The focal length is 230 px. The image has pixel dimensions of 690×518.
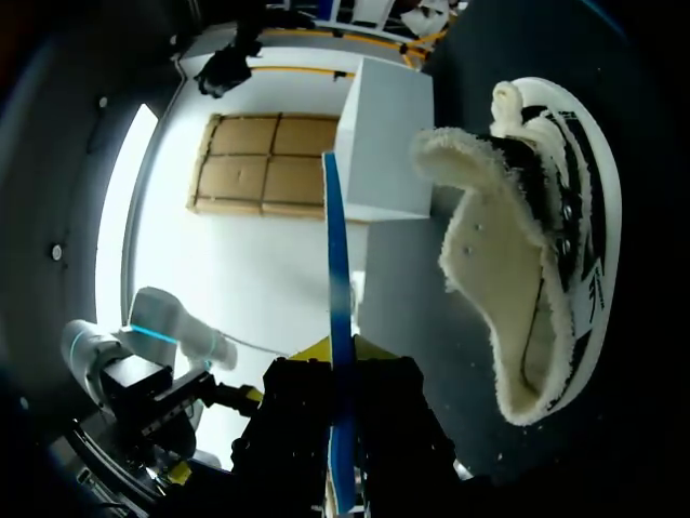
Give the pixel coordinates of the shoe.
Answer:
(552, 281)

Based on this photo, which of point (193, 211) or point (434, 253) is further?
point (193, 211)

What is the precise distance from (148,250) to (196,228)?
0.519 metres

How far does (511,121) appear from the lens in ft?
0.307

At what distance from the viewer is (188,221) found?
4.667ft

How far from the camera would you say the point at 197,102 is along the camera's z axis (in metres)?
1.438

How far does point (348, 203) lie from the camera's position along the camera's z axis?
33.3cm

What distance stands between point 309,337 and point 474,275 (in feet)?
5.097

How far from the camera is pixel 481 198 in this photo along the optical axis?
4.87 inches

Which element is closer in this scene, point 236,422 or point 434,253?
point 434,253

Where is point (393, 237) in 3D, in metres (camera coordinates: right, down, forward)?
(0.110, -0.050, 0.518)

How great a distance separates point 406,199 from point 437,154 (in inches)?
10.21

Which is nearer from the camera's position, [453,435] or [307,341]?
[453,435]

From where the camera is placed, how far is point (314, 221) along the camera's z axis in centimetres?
154.9

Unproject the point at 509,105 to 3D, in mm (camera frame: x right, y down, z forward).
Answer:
(104, -96, 91)

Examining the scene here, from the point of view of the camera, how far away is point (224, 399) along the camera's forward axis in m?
0.163

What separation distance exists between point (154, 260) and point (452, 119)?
6.606 feet

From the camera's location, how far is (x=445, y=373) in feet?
0.858
